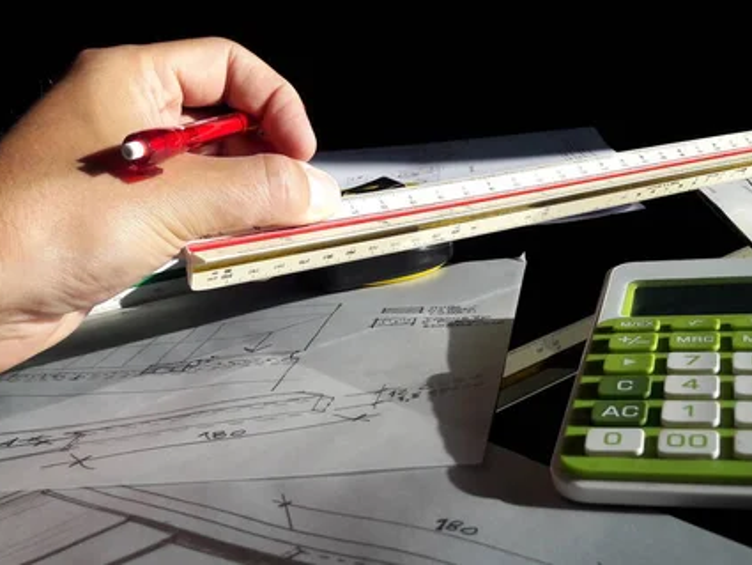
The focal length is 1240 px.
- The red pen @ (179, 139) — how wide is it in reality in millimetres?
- Close to 9 millimeters.
